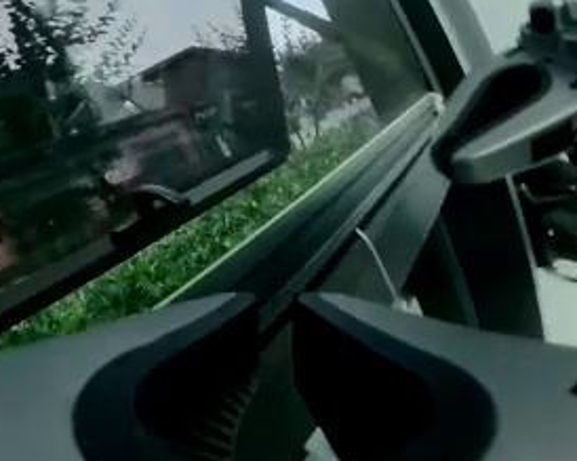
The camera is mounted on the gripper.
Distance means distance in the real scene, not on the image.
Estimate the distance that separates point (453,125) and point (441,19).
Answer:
34.6 cm
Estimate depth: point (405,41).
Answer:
38.6 cm
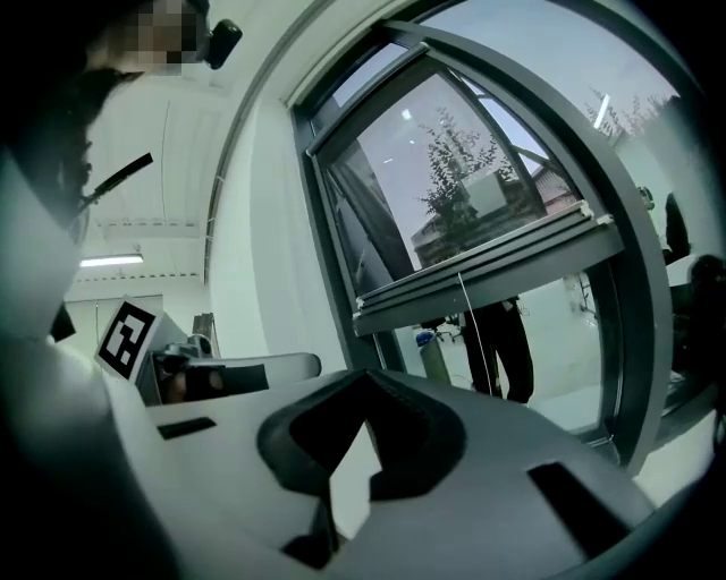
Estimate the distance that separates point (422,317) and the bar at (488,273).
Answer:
19.2 cm
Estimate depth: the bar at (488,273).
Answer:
32.2 cm
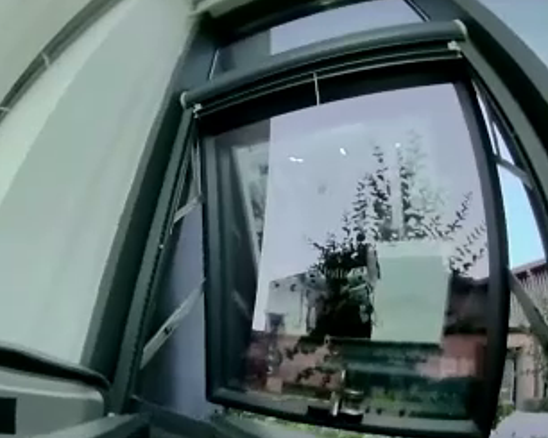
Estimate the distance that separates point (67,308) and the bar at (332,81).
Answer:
72.9 cm
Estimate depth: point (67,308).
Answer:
35.3 cm
